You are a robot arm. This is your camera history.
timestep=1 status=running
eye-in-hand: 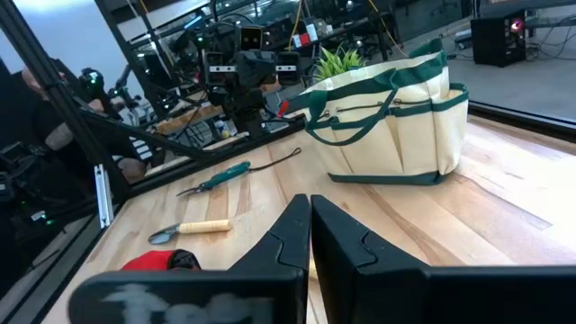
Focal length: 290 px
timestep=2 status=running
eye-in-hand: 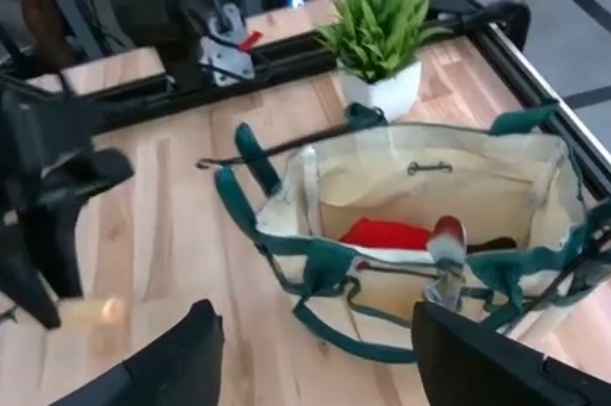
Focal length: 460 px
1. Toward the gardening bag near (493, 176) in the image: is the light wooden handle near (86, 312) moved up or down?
Up
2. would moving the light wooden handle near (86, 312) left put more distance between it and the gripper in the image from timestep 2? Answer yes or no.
Yes
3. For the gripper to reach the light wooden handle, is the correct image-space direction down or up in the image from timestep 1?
Down
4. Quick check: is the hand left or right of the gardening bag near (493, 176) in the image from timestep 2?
Left
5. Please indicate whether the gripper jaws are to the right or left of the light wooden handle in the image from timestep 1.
Right
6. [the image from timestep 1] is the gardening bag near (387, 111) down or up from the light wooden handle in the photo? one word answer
Up
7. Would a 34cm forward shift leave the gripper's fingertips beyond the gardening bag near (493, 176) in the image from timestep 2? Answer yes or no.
Yes
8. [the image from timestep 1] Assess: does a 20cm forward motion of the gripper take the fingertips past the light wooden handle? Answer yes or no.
No
